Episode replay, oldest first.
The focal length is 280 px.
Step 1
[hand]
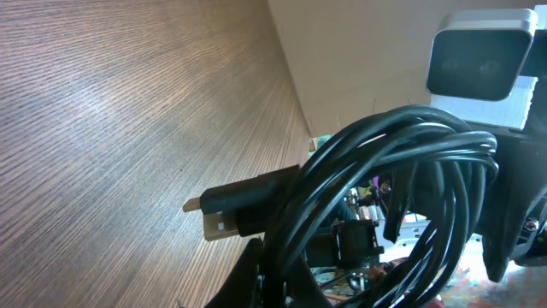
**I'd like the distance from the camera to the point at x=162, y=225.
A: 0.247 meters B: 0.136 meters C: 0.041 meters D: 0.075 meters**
A

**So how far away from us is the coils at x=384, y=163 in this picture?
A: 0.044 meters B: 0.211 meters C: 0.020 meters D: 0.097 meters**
D

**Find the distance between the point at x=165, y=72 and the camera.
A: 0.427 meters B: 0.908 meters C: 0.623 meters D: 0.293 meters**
D

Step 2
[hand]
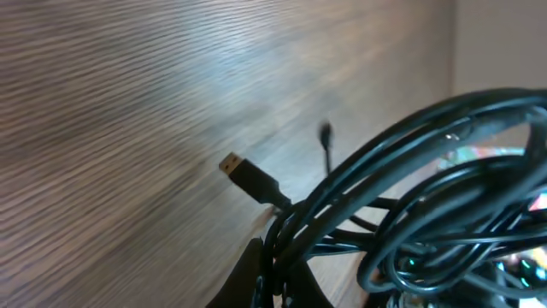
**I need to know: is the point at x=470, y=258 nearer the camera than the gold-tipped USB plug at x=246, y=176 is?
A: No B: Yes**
B

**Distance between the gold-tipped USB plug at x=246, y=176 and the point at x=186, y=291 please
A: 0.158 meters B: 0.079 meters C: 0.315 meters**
B

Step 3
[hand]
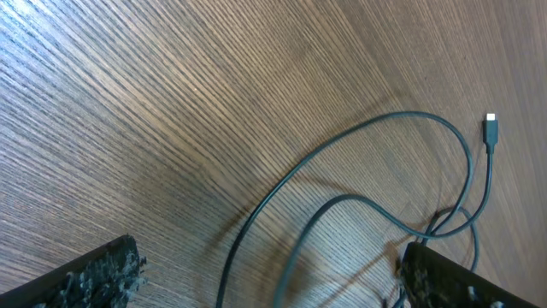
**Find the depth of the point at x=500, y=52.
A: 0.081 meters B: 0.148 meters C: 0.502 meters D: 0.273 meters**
D

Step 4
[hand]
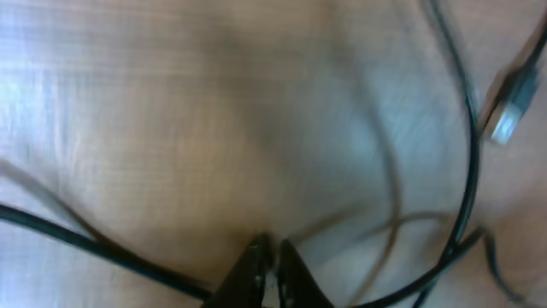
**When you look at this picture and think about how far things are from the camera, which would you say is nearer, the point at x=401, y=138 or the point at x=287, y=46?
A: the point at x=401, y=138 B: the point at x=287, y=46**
B

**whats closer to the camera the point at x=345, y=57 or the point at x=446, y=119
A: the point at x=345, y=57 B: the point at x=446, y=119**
A

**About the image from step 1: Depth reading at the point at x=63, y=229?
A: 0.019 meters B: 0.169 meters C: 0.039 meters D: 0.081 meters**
B

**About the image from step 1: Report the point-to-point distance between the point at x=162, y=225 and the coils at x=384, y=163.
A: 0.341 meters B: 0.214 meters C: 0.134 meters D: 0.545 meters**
B

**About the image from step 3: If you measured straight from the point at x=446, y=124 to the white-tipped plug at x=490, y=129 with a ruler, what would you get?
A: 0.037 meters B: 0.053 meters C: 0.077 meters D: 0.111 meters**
C

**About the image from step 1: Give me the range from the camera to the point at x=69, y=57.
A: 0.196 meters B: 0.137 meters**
A

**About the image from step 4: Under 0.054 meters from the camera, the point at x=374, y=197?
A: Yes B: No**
B

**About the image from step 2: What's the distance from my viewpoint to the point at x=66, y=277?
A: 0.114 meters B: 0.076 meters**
A

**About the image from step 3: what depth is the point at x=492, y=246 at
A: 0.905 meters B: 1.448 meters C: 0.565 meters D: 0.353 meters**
D

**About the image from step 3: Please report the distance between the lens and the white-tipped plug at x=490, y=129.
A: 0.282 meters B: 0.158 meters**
A

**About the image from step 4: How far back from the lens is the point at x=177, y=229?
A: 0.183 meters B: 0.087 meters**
B

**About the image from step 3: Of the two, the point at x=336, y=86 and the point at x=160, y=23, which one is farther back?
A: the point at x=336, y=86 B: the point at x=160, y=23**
A

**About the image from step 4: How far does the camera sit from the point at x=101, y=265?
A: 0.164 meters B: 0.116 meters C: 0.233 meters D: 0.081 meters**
D

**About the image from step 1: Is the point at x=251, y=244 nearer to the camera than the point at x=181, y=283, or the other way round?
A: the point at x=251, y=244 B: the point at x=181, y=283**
A

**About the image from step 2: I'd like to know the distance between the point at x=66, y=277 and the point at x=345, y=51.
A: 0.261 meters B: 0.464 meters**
A

